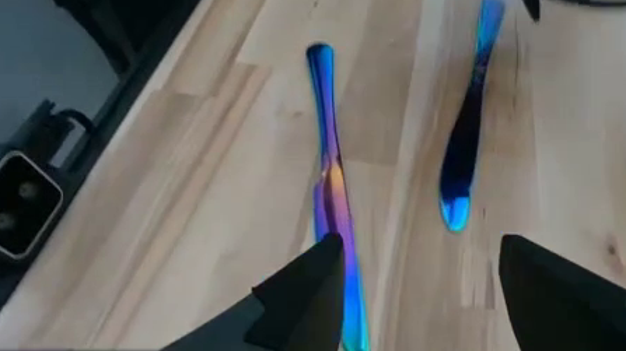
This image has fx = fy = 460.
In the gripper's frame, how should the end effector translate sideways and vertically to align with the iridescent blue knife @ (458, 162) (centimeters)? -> Right: 4.0 cm, down: 4.0 cm.
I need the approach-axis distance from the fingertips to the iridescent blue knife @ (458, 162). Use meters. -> 0.176 m.
